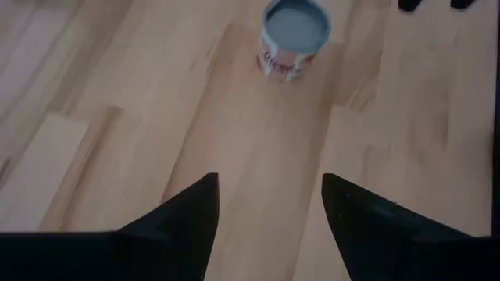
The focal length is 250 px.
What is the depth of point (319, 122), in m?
0.279
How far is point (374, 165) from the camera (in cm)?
27.6
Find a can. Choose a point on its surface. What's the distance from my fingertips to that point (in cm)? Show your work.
Where the fingertips would meet: at (275, 187), depth ~ 11.0 cm
Can: at (295, 22), depth ~ 24.4 cm
Ahead = object depth - fingertip depth = 24.4 - 11.0 = 13.4 cm
Right of the fingertips ~ 3.3 cm
Down from the fingertips ~ -13.6 cm
Total distance = sqrt(ahead**2 + right**2 + down**2) = sqrt(13.4**2 + 3.3**2 + (-13.6)**2) = 19.4 cm
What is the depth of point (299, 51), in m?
0.233
